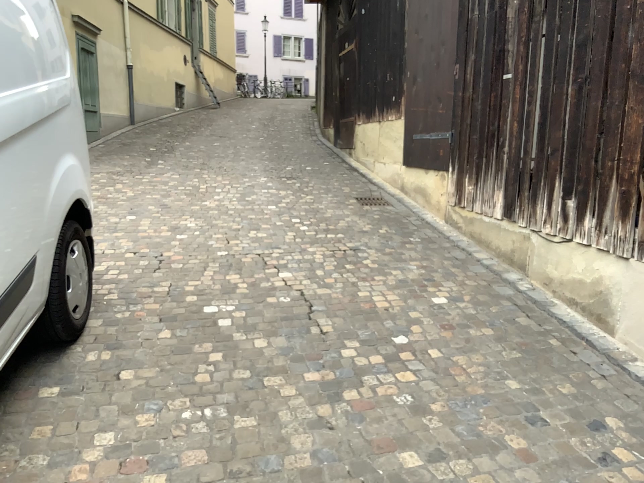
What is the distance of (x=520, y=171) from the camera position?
163 inches

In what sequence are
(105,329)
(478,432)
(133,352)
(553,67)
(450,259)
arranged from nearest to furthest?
1. (478,432)
2. (133,352)
3. (105,329)
4. (553,67)
5. (450,259)

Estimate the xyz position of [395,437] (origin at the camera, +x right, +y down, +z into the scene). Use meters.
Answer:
(0.33, 0.84, 2.30)

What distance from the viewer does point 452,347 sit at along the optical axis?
3.10m

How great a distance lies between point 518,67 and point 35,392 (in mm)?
3907

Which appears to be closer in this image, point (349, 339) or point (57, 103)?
point (57, 103)

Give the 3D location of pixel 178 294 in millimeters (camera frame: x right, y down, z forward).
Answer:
(-954, 363, 3721)

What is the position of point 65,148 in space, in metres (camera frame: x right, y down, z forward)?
(-1.28, -0.47, 2.74)

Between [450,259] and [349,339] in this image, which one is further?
[450,259]

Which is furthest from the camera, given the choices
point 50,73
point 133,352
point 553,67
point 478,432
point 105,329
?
point 553,67

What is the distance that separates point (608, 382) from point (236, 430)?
1.91 metres

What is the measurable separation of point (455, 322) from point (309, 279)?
117 centimetres

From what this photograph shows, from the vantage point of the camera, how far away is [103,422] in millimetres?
2328

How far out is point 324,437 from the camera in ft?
7.51

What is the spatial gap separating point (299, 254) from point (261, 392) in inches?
83.8

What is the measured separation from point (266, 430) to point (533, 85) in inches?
123

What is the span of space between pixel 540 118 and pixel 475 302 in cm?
140

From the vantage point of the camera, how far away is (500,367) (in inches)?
114

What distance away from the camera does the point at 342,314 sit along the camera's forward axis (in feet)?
11.5

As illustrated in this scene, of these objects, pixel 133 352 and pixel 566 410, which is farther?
pixel 133 352

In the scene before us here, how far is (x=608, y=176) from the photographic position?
3.16 m

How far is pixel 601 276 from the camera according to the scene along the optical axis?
3.26 metres

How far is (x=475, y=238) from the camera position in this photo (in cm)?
498
